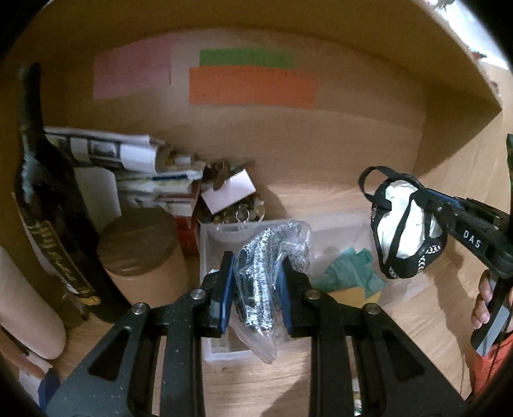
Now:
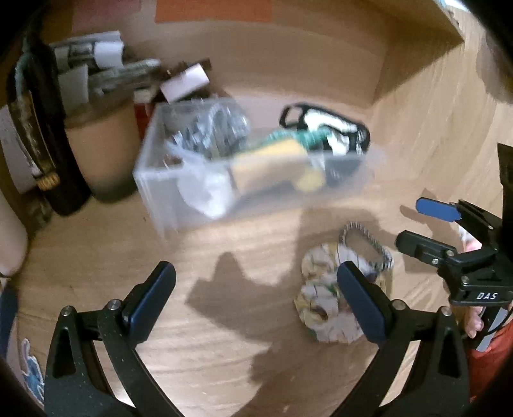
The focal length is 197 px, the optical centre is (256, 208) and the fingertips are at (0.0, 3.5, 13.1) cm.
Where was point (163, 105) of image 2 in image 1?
[210, 226]
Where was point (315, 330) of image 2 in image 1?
out of view
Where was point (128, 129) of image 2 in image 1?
[177, 271]
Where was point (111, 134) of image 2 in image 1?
[160, 280]
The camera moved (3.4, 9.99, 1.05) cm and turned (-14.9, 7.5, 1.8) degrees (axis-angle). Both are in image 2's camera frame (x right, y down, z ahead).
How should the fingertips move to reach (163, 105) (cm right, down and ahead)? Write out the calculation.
Same point in image 1: (210, 226)
Lens distortion: too large to triangulate
Depth by eye ≈ 21.1 cm
Right of the camera ≈ -12.2 cm
Down from the camera ≈ -13.5 cm
Offset = (right, down, depth) - fingertips = (-12.2, -13.5, 21.1) - (0.0, 3.5, 13.1) = (-12.2, -17.0, 8.0) cm
Between the fingers? no
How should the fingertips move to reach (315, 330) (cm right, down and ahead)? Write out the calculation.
Same point in image 1: out of view, so can't triangulate
Depth by eye ≈ 11.7 cm
Right of the camera ≈ 4.2 cm
Down from the camera ≈ 8.8 cm
Offset = (right, down, depth) - fingertips = (4.2, 8.8, 11.7) - (0.0, 3.5, 13.1) = (4.2, 5.3, -1.4) cm
Between the fingers? no
